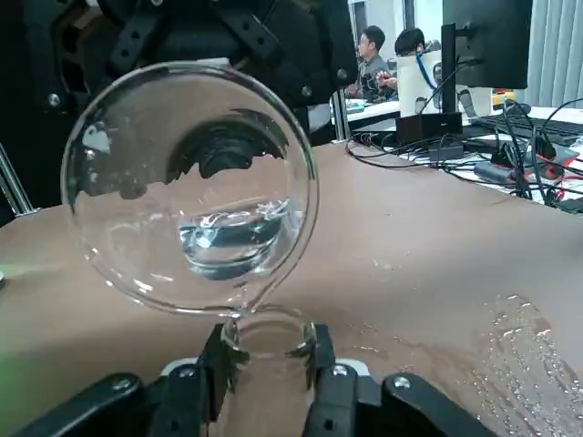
Distance from camera to the spot at [246, 207]: does it exceed 40 cm? Return a boolean. Answer: false
is the flask near [268, 364] further away than 5 cm from cam
Return a boolean. Answer: true
Give me the depth of the spot at [141, 198]. Answer: 21.5 cm
Which has the larger depth value, the spot at [320, 236] or the spot at [435, 264]? Answer: the spot at [320, 236]
Measure the straight-line distance from the flask near [268, 364] to the spot at [107, 360]. Answer: 35.1 cm
